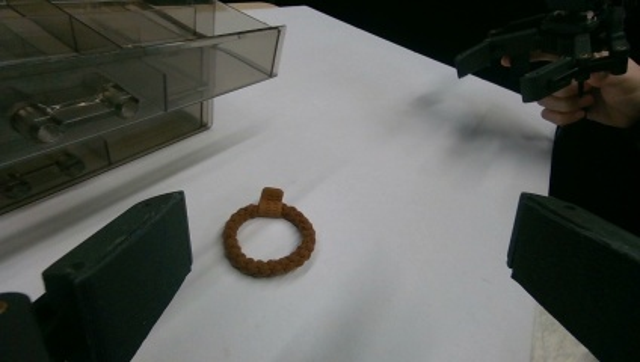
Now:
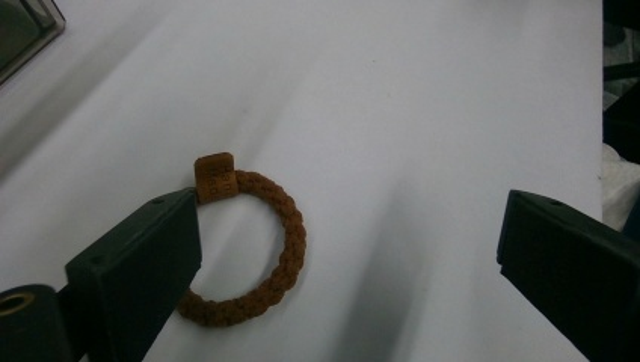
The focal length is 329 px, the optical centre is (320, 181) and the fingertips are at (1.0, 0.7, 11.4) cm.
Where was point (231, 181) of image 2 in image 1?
[278, 206]
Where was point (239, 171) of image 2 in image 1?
[284, 203]
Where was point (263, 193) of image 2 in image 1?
[295, 217]
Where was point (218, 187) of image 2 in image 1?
[270, 207]
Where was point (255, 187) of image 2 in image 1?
[291, 213]
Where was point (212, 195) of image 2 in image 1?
[266, 211]
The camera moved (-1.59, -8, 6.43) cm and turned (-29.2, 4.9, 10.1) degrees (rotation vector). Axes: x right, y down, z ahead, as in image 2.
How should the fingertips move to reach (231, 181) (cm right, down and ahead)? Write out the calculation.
Match in image 1: (278, 206)
Lens distortion: small
Without the rotation = (278, 206) rotated by (29.2, -4.9, -10.1) degrees = (233, 40)
Shift in y = 40 − 181 = -141 px
Pixels from centre = 40 − 181 = -141 px
Depth = (focal length × move down − pixels from centre × move ahead) / shift = (329 × (-8) − (-141) × 6.43) / (-141) = (-2632 − (-906.63)) / (-141) = -1725.37 / (-141) = 12.2 cm
Right of the camera = (x − centre x) × depth / focal length = (231 − 320) × 12.2 / 329 = -3.3 cm
Down from the camera = (y − centre y) × depth / focal length = (181 − 181) × 12.2 / 329 = 0.0 cm
Offset = (right, down, depth) − fingertips = (-3.3, 0.0, 12.2) − (1.0, 0.7, 11.4) = (-4.3, -0.7, 0.8) cm
If I closed now, would that point be between the fingertips? maybe
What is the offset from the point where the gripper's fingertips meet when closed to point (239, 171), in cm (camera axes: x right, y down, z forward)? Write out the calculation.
Match in image 1: (284, 203)
Lens distortion: small
Without the rotation = (284, 203) rotated by (29.2, -4.9, -10.1) degrees = (238, 35)
Shift in y = 35 − 171 = -136 px
Pixels from centre = 35 − 181 = -146 px
Depth = (focal length × move down − pixels from centre × move ahead) / shift = (329 × (-8) − (-146) × 6.43) / (-136) = (-2632 − (-938.78)) / (-136) = -1693.22 / (-136) = 12.5 cm
Right of the camera = (x − centre x) × depth / focal length = (239 − 320) × 12.5 / 329 = -3.1 cm
Down from the camera = (y − centre y) × depth / focal length = (171 − 181) × 12.5 / 329 = -0.4 cm
Offset = (right, down, depth) − fingertips = (-3.1, -0.4, 12.5) − (1.0, 0.7, 11.4) = (-4.1, -1.1, 1.1) cm
If I closed now, would that point be between the fingertips? maybe
